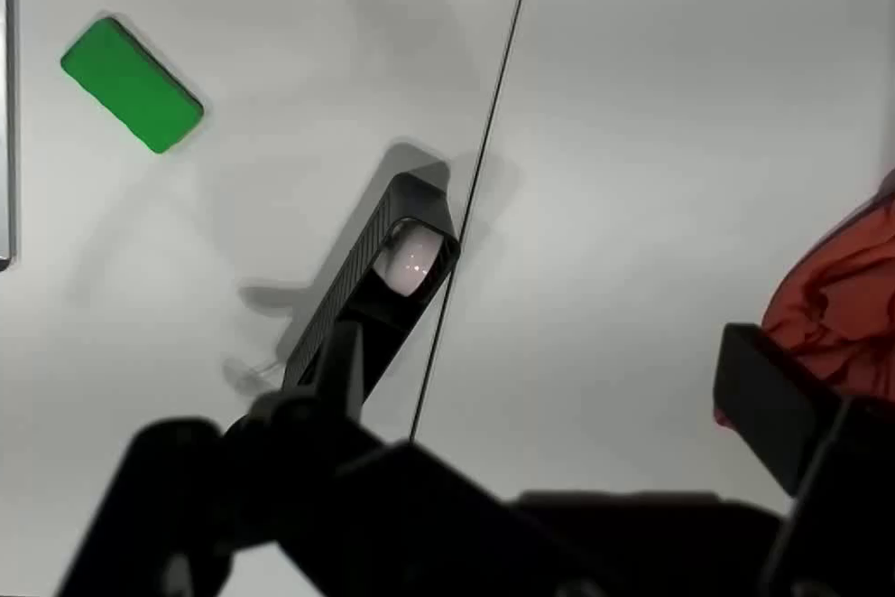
If this photo were mirrored side-to-side, on which side of centre would the green eraser be: right or left?

right

Which side of the image centre is crowded by the green eraser, right or left?

left

